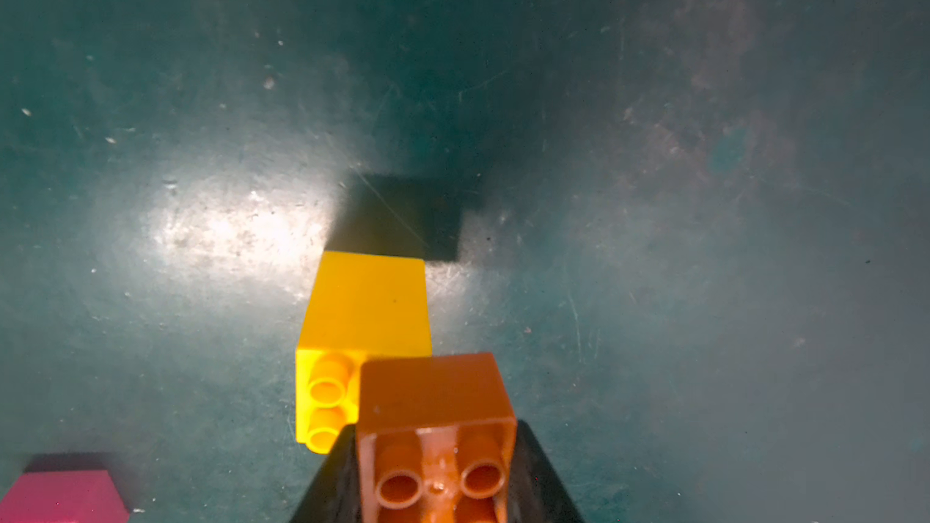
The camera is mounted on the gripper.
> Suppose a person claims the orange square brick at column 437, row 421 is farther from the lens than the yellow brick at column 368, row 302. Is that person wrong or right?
wrong
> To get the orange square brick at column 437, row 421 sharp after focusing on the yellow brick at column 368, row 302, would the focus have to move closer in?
yes
